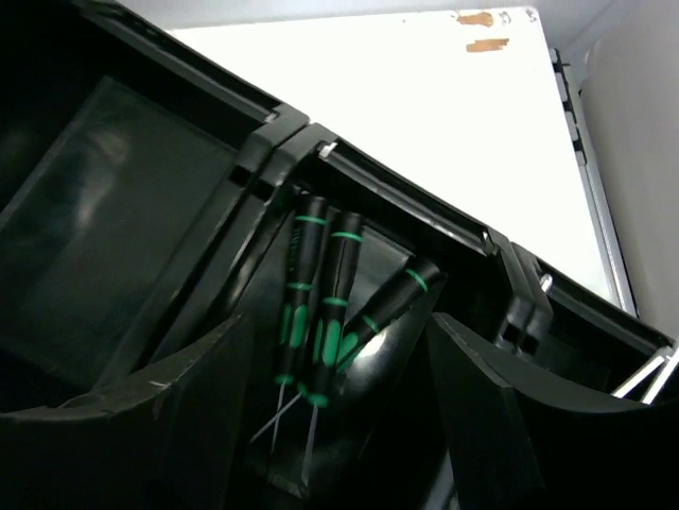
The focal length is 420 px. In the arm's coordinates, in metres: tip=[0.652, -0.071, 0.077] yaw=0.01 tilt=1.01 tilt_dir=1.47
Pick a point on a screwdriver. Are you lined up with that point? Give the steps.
Screwdriver: at (312, 209)
Where the gripper would land if lowered vertically: (318, 324)
Gap right in the picture ≈ -0.003 m
Gap up in the picture ≈ 0.058 m
Picture right, in the arm's axes = (cos(yaw), sin(yaw)) = (cos(0.01), sin(0.01)) = (1.000, 0.010)
Picture up, in the arm's axes = (-sin(yaw), cos(yaw)) = (-0.010, 1.000)
Move = gap right * picture right + gap up * picture up = -0.003 * (1.000, 0.010) + 0.058 * (-0.010, 1.000) = (-0.004, 0.058) m
New position = tip + move = (0.652, -0.071) + (-0.004, 0.058) = (0.648, -0.013) m
Length of the move = sqrt((-0.004)^2 + 0.058^2) = 0.058 m
Lined up (within 0.02 m)? 0.058 >= 0.02, so no
